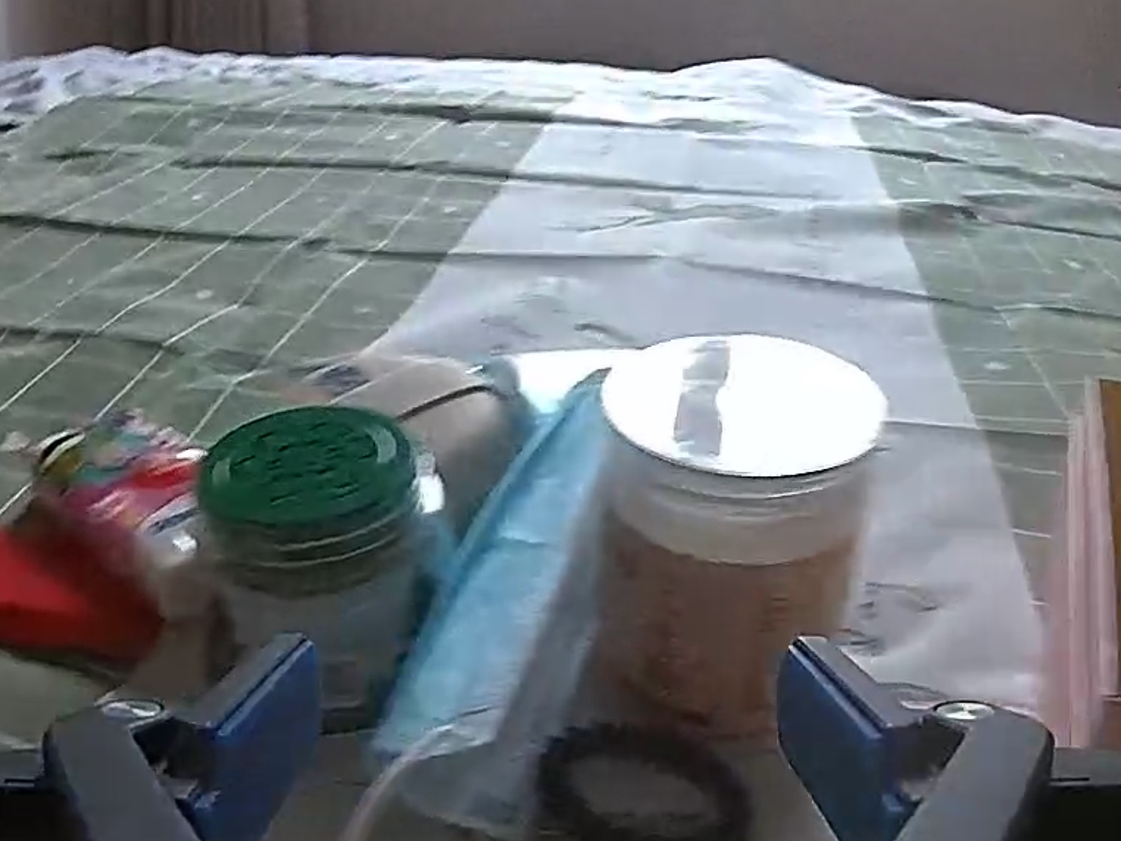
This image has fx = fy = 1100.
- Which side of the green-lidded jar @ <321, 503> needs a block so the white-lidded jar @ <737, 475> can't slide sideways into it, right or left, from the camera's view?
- right
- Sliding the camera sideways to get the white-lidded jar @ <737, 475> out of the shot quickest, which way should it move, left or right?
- left
